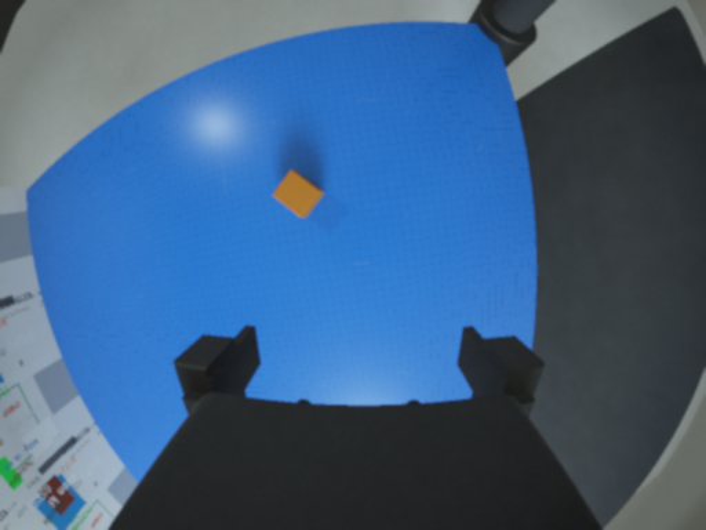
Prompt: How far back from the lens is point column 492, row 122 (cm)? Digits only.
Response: 26.7

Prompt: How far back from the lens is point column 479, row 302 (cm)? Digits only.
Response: 31.0

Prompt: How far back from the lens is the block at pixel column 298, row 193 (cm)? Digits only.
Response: 26.3

